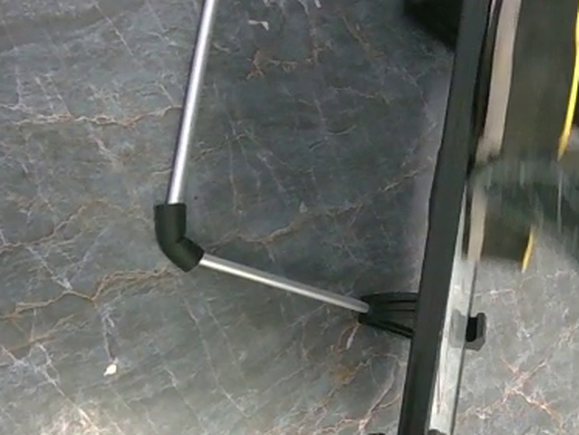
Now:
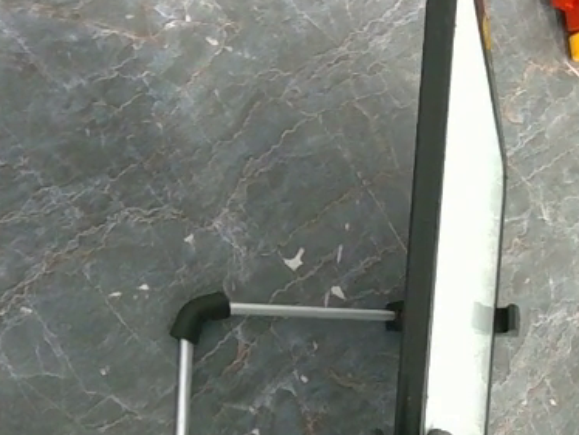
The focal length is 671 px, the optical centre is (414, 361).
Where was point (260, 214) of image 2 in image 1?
out of view
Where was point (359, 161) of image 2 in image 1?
out of view
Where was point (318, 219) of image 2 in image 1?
out of view
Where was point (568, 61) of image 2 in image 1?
out of view
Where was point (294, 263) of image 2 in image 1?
out of view
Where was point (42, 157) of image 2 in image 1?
out of view
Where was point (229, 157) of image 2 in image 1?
out of view
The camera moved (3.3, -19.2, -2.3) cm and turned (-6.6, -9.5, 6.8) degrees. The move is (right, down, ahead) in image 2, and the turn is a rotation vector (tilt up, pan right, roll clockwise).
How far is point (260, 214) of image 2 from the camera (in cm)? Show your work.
Match in image 1: out of view, so can't triangulate
Depth by eye ≈ 27.9 cm
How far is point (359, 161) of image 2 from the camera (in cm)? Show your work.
Match in image 1: out of view, so can't triangulate
Depth by eye ≈ 30.6 cm
